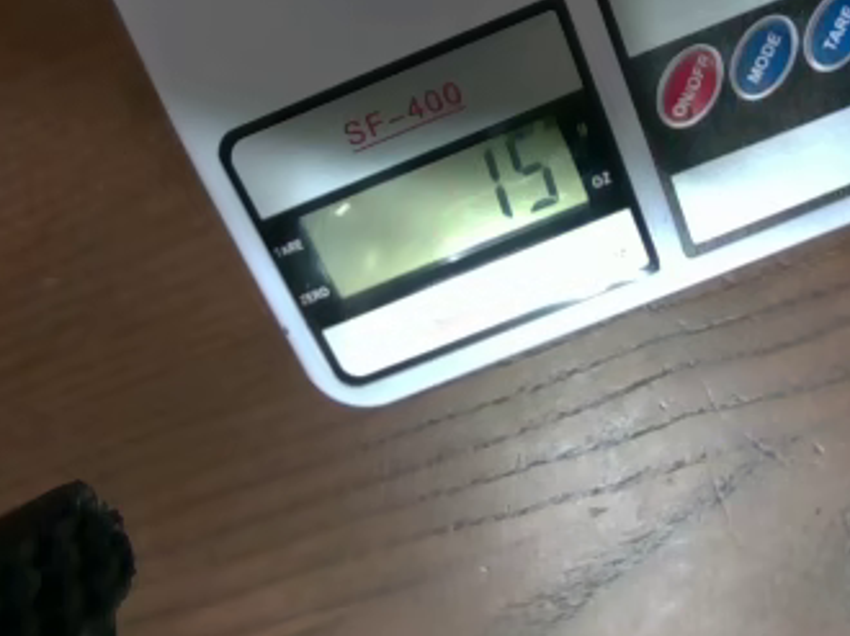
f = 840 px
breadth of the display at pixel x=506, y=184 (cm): 1.8
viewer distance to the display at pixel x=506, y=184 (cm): 15.7
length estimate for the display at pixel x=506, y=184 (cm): 5.1
